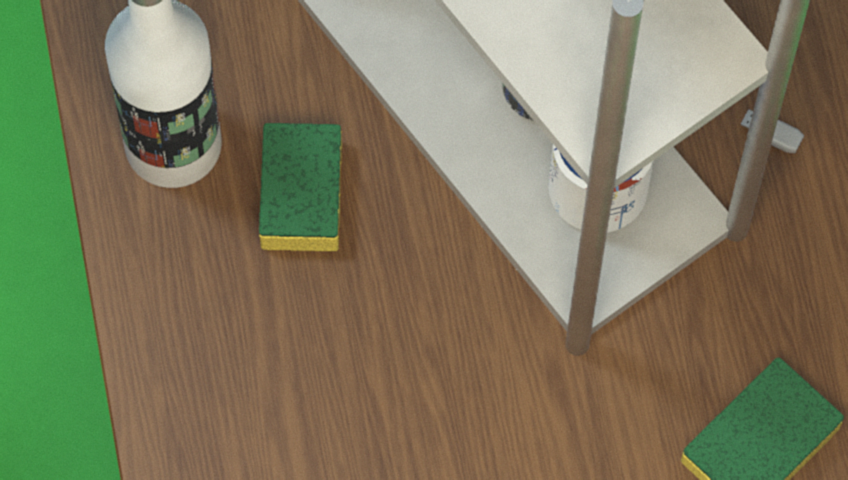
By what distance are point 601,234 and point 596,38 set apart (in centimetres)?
13.6

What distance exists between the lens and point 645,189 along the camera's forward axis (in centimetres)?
255.9

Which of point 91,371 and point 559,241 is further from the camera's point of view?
point 91,371

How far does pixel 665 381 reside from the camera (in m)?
2.571

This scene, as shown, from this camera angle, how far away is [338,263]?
8.541 feet

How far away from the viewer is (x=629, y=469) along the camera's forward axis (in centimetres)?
254.5

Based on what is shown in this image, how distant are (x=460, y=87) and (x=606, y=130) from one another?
0.487 metres

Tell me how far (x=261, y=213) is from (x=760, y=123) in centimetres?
41.3

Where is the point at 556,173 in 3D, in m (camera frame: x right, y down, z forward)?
(0.100, -0.050, 2.539)

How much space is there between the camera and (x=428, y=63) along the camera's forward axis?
104.25 inches

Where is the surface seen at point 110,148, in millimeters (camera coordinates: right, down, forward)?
(-246, -72, 2637)

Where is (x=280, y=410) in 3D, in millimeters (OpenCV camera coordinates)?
(-109, 130, 2560)

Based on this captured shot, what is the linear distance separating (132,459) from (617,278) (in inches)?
15.57

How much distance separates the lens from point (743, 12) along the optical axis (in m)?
2.682

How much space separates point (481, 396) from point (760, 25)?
38.3 centimetres

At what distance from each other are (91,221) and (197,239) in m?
0.084

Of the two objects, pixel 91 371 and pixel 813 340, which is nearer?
pixel 813 340

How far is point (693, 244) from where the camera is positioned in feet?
8.513

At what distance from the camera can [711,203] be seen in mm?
2607

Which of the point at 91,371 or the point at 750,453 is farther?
the point at 91,371

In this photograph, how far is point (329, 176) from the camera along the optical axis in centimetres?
259.1
